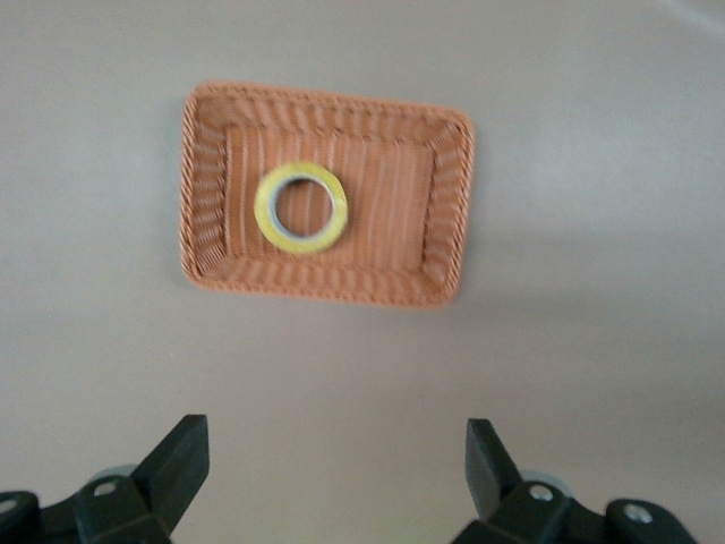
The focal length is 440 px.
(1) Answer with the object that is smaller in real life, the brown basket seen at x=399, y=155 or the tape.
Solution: tape
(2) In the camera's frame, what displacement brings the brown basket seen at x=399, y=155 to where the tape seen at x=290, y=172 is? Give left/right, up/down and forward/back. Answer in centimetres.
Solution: left: 13.9, then down: 2.9, then back: 2.9
